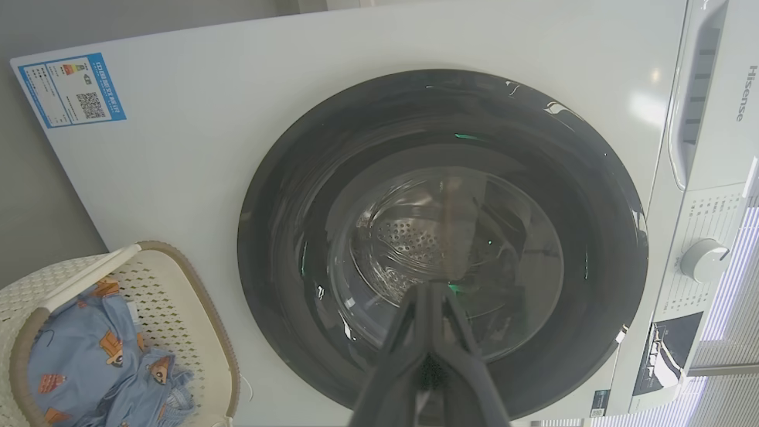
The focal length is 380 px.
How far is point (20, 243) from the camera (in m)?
0.39
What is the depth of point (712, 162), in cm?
39.5
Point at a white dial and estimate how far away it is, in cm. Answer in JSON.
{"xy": [703, 259], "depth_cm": 43.3}
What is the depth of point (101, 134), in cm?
40.3
